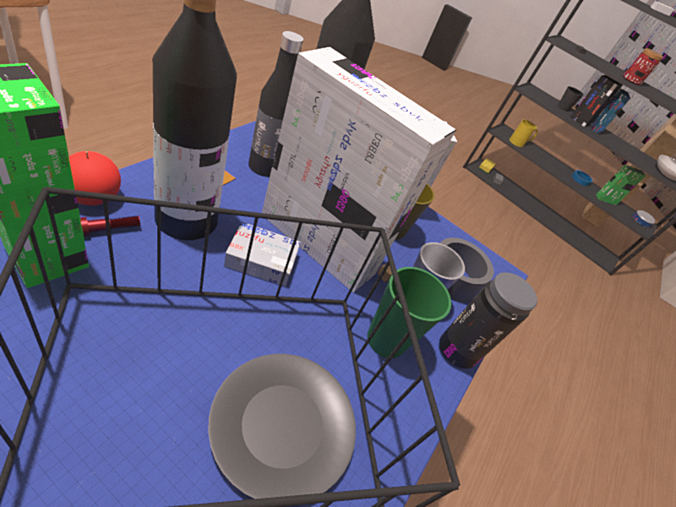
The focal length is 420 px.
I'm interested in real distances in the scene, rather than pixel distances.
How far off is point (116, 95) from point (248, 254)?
1.70 metres

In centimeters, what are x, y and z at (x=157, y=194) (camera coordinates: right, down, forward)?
(-23.6, -7.7, 55.5)

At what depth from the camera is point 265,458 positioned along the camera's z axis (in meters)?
0.43

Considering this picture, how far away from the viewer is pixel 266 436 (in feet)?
1.47

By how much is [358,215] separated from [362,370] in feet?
0.65

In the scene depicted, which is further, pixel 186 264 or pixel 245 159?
pixel 245 159

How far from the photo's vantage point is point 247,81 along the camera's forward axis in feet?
7.31

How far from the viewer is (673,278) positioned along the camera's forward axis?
2023 mm

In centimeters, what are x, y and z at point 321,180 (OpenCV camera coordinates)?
(-2.2, -9.7, 56.1)

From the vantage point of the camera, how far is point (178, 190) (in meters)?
0.53

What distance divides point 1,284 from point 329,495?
0.29 meters

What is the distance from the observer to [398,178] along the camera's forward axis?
48.6 cm

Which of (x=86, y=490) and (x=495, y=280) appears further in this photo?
(x=495, y=280)

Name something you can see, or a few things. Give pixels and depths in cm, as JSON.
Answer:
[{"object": "plate", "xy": [281, 427], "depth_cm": 46.0}, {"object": "bottle", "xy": [274, 106], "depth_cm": 64.7}, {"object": "box", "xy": [35, 170], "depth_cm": 39.4}]

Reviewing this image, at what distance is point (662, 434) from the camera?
1.45 metres

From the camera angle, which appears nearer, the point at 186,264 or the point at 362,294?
the point at 186,264

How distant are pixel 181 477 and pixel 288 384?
0.466 feet

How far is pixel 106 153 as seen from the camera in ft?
5.13
